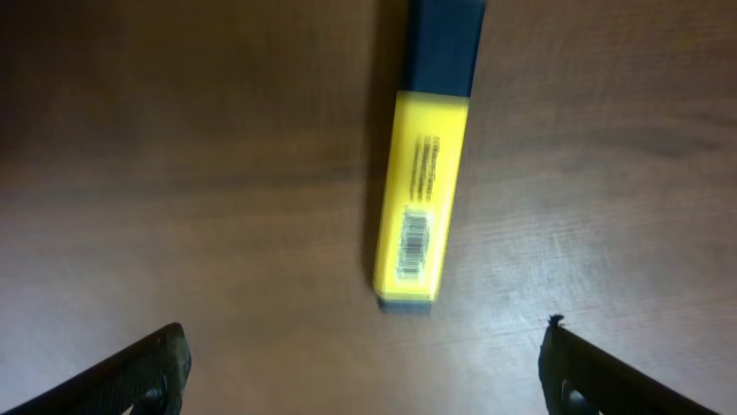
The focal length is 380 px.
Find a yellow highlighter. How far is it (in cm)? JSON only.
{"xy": [443, 24], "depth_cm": 11.7}
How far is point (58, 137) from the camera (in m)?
0.13
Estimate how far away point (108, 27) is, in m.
0.13
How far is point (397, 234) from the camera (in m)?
0.14
